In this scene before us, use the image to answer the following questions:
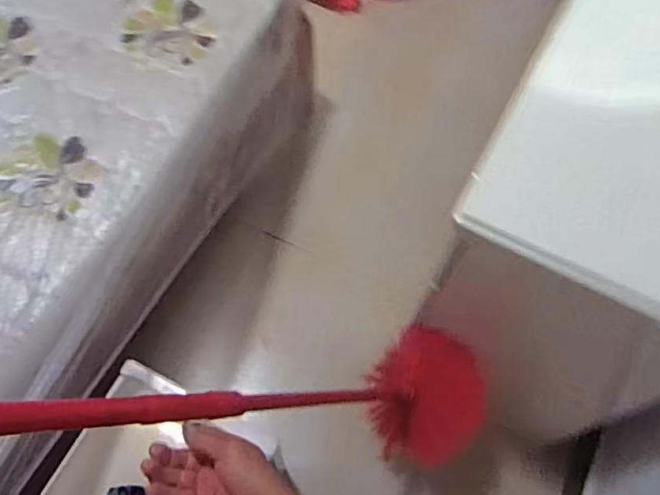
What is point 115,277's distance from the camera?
3.144 feet

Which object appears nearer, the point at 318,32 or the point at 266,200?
the point at 266,200

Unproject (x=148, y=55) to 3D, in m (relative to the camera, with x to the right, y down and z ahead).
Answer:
(-0.381, -0.401, 1.250)

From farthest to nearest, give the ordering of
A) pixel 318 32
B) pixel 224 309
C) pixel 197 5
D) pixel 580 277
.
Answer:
1. pixel 318 32
2. pixel 224 309
3. pixel 197 5
4. pixel 580 277

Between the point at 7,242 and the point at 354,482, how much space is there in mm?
877

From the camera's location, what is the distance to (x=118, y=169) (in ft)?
3.627

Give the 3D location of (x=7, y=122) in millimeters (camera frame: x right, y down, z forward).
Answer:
(-653, -252, 1178)

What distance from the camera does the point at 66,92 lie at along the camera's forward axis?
3.982 feet

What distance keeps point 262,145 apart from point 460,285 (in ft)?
2.030

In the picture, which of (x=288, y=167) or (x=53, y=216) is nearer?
(x=53, y=216)

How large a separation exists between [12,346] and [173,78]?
2.001 ft

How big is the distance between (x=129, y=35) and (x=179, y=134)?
0.308 metres

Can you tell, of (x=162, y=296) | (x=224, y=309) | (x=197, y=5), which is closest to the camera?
(x=162, y=296)

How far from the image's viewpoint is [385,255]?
2.325 m

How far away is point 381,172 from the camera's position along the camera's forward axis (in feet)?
7.461

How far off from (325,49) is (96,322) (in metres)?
1.435

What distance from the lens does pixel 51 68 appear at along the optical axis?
124.5 cm

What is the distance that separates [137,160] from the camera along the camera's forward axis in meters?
1.107

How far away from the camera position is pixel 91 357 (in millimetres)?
904

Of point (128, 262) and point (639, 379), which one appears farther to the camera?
point (639, 379)

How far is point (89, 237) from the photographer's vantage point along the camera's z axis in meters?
1.051

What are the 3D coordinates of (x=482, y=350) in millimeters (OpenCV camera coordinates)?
(385, 265, 1569)

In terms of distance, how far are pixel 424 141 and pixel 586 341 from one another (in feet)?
3.419
